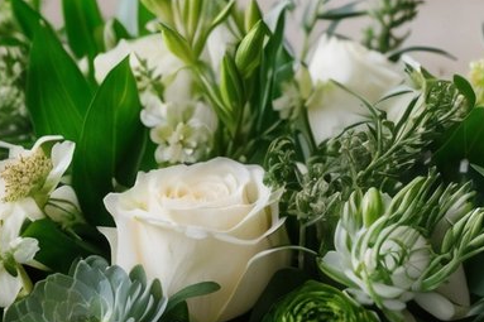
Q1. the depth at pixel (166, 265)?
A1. 30.0 in

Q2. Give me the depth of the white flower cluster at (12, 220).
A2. 30.6 in

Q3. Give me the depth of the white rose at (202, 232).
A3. 29.5 in

